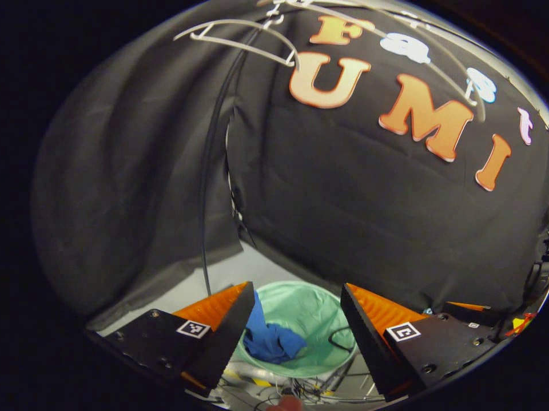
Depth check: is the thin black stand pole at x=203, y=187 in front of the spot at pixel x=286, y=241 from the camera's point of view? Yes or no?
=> yes
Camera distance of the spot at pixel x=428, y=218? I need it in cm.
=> 56.7cm
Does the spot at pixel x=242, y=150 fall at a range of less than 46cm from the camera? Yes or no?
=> no
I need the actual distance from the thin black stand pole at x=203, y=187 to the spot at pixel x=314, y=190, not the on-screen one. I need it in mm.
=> 480mm
